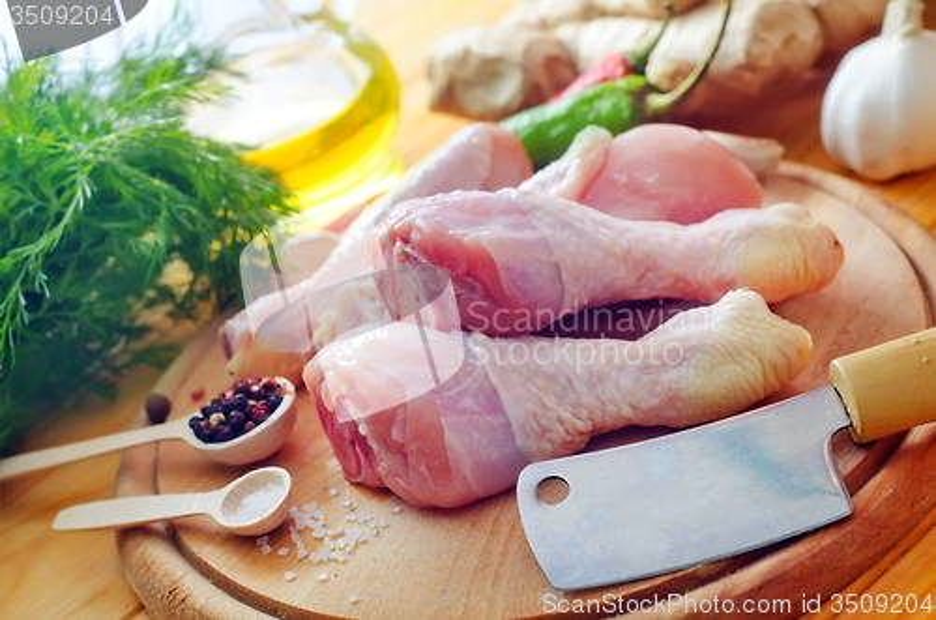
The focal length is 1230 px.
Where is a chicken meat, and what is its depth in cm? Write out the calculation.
Position in the image: (536, 392)
Opposite edges: (326, 429), (809, 347)
Size in the image = sqrt((809 - 326)**2 + (429 - 347)**2) = 490 px
True size ~ 12.5 cm
Depth = focal length * true size / size in the image = 1230 * 12.5 / 490 = 31.4 cm
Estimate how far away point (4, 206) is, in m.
0.364
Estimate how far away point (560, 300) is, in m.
0.339
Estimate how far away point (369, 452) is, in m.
0.316
